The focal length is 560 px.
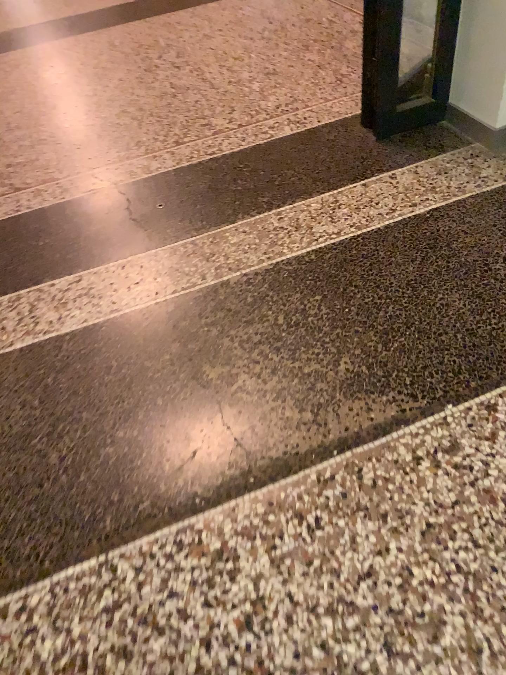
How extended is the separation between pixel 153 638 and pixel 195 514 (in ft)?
0.85

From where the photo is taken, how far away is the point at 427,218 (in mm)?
1931

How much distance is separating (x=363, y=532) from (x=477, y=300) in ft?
2.58

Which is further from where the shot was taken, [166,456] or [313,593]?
[166,456]

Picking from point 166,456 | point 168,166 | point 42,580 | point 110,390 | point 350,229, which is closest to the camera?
point 42,580

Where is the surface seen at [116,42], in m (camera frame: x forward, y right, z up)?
(3.75, -0.91, 1.93)

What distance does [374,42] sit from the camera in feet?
6.88

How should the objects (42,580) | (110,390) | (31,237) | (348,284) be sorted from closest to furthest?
(42,580), (110,390), (348,284), (31,237)

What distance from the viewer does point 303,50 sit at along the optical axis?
321cm

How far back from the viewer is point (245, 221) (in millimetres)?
2047

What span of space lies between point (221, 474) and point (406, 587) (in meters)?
0.46

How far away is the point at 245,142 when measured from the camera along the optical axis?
98.8 inches

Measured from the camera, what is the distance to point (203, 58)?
3.32 m

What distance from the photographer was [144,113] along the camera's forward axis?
2863 millimetres

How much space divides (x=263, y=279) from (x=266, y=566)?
0.91 metres

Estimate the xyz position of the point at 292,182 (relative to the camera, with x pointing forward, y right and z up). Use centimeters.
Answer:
(221, 16, 58)

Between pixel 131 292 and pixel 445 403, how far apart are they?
103 centimetres

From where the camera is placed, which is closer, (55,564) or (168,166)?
(55,564)

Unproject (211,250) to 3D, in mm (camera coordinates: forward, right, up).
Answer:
(1946, -142, 277)

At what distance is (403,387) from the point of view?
4.68ft

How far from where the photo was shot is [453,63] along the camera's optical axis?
219 centimetres

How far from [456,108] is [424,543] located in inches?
71.3

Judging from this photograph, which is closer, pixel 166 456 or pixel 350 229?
pixel 166 456
